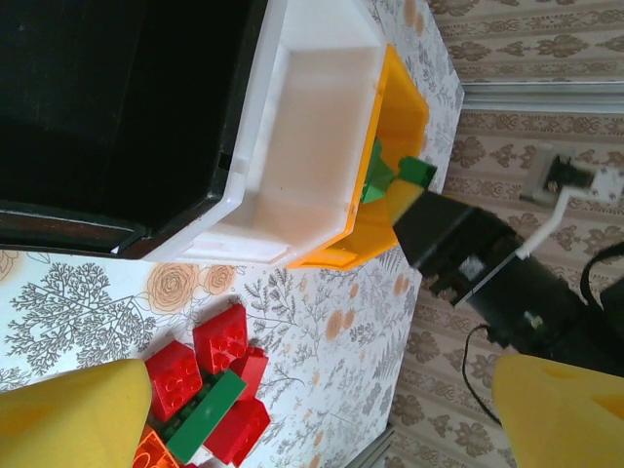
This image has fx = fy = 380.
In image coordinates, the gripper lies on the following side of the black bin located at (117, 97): right.
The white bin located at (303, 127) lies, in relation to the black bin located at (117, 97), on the right side of it in the image.
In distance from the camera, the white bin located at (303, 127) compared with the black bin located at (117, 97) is farther.
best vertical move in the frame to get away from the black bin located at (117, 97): down
